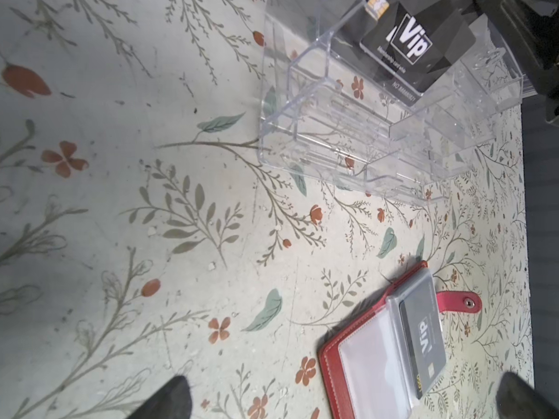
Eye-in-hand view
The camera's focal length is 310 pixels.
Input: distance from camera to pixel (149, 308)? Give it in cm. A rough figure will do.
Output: 14 centimetres
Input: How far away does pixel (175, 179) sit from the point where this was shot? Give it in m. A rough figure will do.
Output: 0.15 metres
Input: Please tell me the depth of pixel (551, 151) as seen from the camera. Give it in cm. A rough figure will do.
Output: 60 centimetres
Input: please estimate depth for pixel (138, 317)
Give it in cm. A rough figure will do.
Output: 14 centimetres
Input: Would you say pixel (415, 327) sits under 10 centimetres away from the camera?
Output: No
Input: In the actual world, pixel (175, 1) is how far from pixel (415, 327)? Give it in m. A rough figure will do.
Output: 0.26 metres
